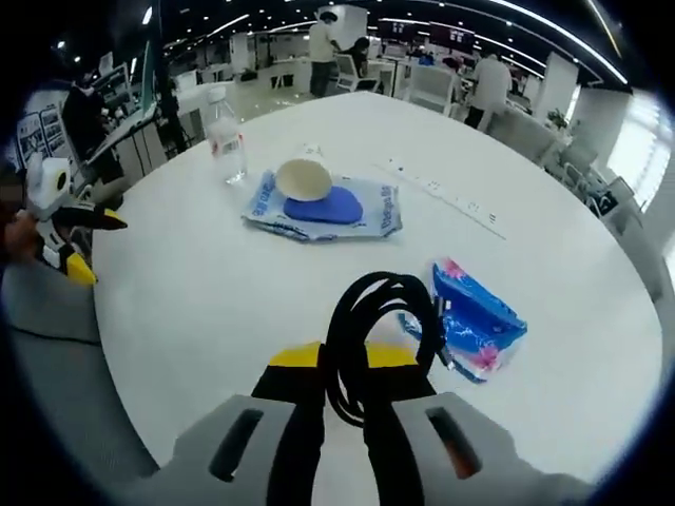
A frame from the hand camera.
Between point (283, 122) and point (245, 72), the one closer to the camera is point (283, 122).
Straight-line distance, point (283, 122) to point (397, 261): 52.8 centimeters.
Point (456, 75) has a depth from the camera of 145.3 centimeters.
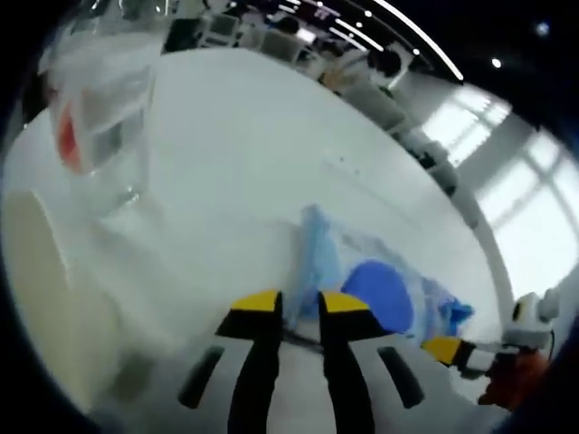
Between point (357, 177) and point (422, 138), the one closer to the camera is point (357, 177).
Straight-line distance, point (357, 177) to point (303, 360): 26.8 centimeters.
Point (382, 120) has a depth from the camera of 107.8 centimeters.
